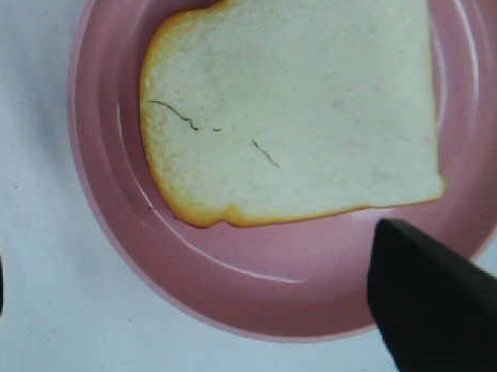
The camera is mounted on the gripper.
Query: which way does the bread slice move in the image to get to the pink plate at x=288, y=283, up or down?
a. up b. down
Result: b
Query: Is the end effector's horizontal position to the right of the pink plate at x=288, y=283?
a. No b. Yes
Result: a
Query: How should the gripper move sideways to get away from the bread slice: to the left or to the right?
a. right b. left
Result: b
